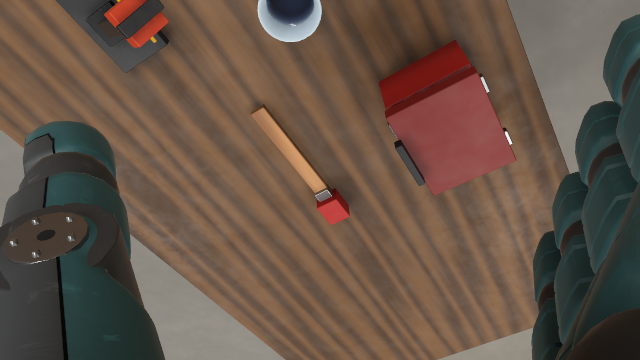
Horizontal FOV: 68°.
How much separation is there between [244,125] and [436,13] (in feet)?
1.220

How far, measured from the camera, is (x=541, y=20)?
1583 mm

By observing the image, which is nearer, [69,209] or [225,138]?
[69,209]

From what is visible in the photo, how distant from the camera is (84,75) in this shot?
0.783 metres

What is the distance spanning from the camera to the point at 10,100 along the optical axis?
2.648 feet

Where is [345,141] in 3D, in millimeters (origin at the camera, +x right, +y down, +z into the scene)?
(47, -71, 877)

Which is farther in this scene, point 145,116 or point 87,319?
point 145,116

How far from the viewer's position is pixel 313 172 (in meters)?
0.902

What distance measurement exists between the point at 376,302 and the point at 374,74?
0.614 m

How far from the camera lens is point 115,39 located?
0.716 metres

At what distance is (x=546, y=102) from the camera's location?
1.777 m

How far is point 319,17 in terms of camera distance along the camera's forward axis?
2.110 ft

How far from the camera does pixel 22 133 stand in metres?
0.848

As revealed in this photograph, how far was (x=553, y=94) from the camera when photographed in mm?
1757

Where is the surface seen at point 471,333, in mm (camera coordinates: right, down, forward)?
(405, 410, 1269)

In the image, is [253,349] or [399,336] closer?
[399,336]

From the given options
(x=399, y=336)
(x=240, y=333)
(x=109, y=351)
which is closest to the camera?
(x=109, y=351)

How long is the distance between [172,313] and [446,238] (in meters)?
1.893

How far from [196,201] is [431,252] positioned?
526mm

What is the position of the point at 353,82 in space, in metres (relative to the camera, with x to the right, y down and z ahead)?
(0.057, -0.165, 0.804)

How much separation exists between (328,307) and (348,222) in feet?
0.957

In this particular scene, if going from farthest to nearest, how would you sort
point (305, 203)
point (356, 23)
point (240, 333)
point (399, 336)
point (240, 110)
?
point (240, 333), point (399, 336), point (305, 203), point (240, 110), point (356, 23)

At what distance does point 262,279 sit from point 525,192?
60.7cm
